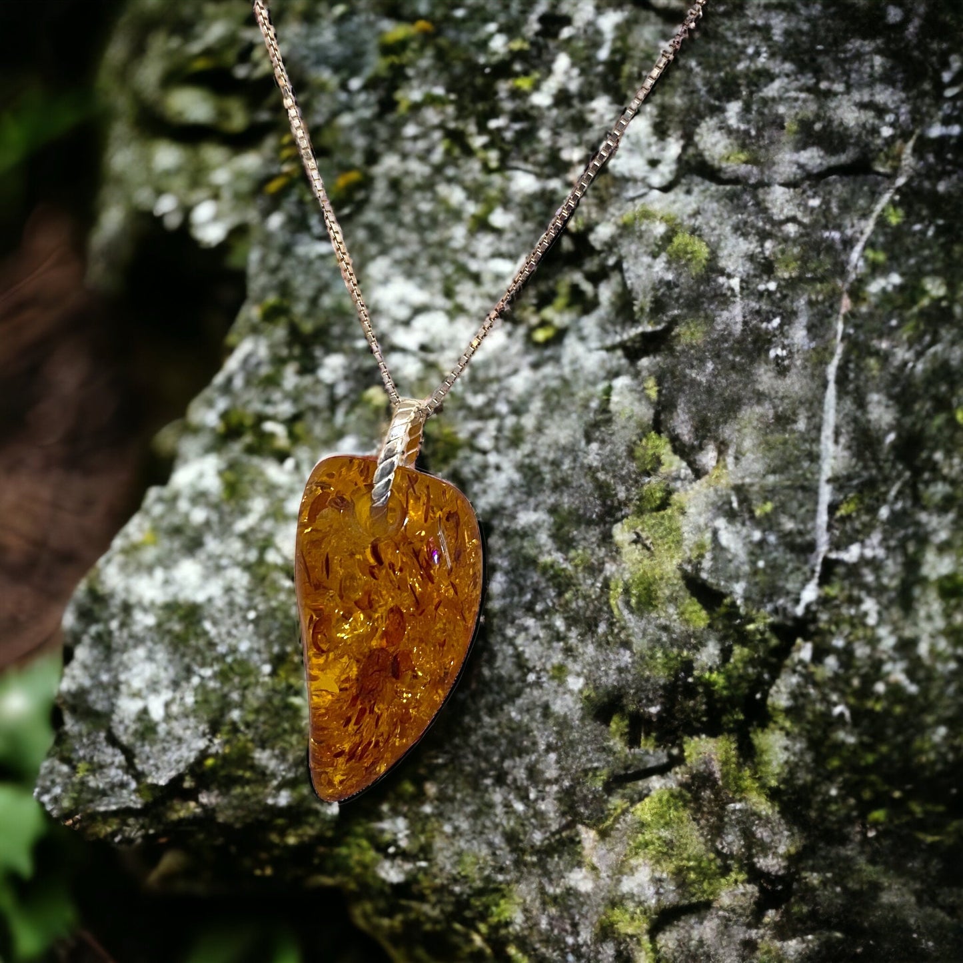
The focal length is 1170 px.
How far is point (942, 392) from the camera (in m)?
0.126
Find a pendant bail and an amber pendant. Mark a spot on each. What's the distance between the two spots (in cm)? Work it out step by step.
Pendant bail: at (398, 448), depth ≈ 13.1 cm
Amber pendant: at (381, 605), depth ≈ 13.0 cm
Offset in the image plane ≈ 1.8 cm
Depth offset = 13.1 - 13.0 = 0.1 cm
Straight-line distance = sqrt(offset in the image plane^2 + depth offset^2) = sqrt(1.8^2 + 0.1^2) = 1.8 cm
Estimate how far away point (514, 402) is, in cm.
13.9
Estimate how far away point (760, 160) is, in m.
0.136
